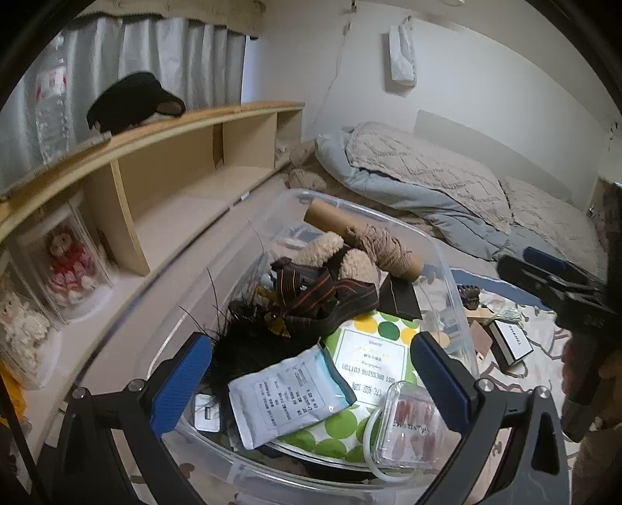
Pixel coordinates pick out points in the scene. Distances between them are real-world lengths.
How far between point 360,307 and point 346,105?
1111 mm

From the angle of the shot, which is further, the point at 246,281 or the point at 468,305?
the point at 468,305

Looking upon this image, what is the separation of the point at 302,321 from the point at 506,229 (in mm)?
879

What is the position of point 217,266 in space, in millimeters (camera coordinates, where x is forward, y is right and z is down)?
(201, -81, 0)

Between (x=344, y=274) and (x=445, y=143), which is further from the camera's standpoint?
(x=445, y=143)

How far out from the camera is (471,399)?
0.057 meters

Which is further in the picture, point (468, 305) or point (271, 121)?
point (271, 121)

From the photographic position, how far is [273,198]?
30.27 inches

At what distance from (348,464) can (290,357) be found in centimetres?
11.3

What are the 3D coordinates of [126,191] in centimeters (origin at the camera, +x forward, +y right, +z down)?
(51.4, -52.6, -21.5)

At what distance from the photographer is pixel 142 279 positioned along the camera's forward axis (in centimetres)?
40.2

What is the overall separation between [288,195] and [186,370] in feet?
0.985

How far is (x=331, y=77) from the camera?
89.0cm

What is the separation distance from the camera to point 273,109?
740 mm

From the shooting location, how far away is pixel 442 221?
2.328 ft

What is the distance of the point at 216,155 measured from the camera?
2.946 ft

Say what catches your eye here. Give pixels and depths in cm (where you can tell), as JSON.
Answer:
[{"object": "black-and-white box", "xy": [511, 342]}, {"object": "white sachet", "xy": [287, 392], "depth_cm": 17.4}, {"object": "clear nail case", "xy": [411, 423]}, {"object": "clear plastic bin", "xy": [446, 272]}, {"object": "green-dotted cotton pack", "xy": [373, 349], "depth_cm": 21.2}, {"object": "striped strap", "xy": [311, 287], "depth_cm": 23.2}]

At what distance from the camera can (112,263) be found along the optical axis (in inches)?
16.07
